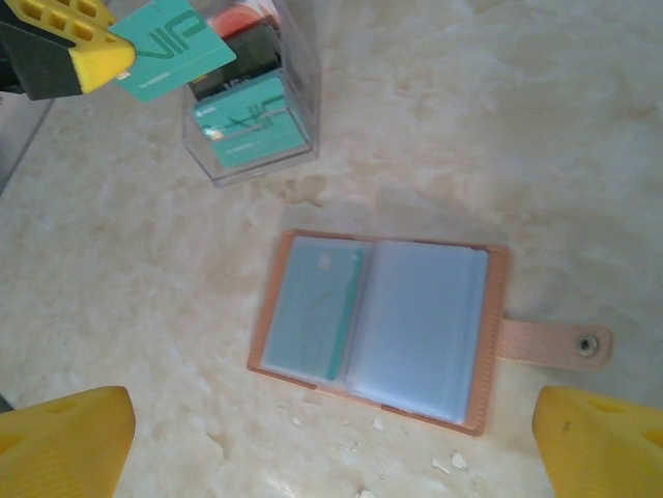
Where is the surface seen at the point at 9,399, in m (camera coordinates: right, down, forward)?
(-0.321, 0.146, 0.402)

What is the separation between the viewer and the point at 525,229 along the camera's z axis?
0.235 metres

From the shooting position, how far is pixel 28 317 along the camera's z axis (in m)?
0.438

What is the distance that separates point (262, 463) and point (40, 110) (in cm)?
64.2

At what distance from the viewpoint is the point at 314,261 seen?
11.20 inches

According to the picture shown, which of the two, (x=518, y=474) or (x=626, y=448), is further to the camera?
(x=518, y=474)

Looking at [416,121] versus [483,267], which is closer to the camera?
[483,267]

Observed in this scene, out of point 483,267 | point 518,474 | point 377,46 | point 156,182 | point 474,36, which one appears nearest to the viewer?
point 518,474

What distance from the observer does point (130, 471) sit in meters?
0.305

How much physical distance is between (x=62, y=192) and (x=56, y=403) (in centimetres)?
51.1

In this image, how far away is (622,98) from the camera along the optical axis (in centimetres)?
23.5

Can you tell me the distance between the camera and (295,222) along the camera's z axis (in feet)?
1.031

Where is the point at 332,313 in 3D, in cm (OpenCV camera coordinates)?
(0.0, 3.9, 26.4)

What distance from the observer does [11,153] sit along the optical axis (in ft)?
2.014

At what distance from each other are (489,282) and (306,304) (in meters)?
0.117

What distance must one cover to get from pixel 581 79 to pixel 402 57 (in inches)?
5.16

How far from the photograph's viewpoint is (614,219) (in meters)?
0.215
